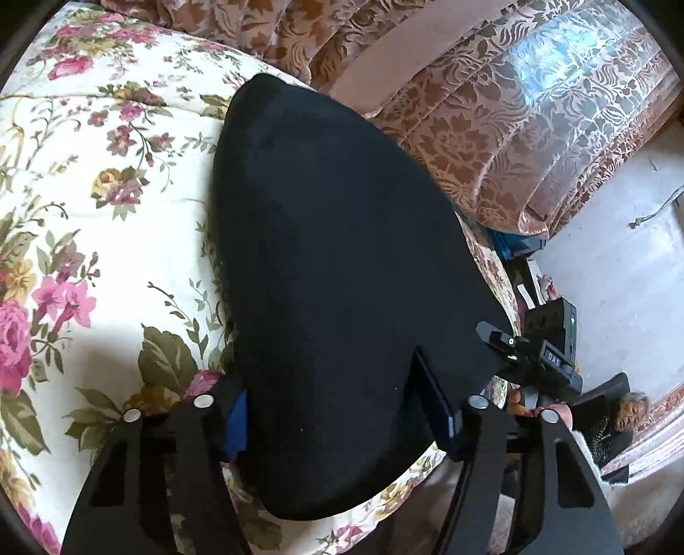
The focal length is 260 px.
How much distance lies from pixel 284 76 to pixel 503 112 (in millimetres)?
493

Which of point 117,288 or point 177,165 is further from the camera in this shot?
point 177,165

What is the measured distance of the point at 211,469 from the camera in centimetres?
4.7

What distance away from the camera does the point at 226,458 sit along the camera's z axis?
0.061 metres

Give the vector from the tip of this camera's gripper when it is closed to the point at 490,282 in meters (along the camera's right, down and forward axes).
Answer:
(0.441, -0.045, 0.566)

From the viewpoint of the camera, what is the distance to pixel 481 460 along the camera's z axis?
0.049 meters

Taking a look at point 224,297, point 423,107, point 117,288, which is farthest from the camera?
point 423,107

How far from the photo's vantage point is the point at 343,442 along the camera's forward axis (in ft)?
0.304

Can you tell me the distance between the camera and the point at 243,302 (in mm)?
104

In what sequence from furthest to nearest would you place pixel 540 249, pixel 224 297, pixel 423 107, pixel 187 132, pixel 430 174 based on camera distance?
pixel 540 249, pixel 430 174, pixel 423 107, pixel 187 132, pixel 224 297

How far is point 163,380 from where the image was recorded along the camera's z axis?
0.264ft

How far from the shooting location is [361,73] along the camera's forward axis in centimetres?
37.7

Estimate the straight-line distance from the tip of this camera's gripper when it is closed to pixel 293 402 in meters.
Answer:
0.044

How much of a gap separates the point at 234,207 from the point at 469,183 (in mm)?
698

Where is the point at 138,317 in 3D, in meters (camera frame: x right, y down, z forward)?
(-0.083, 0.013, 0.083)

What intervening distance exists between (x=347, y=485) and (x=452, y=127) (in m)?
0.701

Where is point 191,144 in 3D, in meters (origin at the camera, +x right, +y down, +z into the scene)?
(-0.103, -0.096, 0.139)

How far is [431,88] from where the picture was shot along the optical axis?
431 millimetres

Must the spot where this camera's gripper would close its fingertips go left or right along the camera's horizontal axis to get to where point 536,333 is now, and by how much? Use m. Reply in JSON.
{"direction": "right", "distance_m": 0.255}

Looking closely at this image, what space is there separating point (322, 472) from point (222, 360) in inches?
2.51

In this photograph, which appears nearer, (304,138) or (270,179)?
(270,179)

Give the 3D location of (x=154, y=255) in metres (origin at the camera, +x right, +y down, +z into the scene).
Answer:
(-0.087, -0.014, 0.099)

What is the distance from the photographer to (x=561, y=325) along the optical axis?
0.225 metres

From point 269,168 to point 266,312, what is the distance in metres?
0.076

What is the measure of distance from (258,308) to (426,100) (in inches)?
23.85

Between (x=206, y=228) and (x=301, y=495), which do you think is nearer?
(x=301, y=495)

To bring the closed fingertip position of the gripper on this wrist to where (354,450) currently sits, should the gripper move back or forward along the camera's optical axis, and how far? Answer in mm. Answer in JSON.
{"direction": "back", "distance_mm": 36}
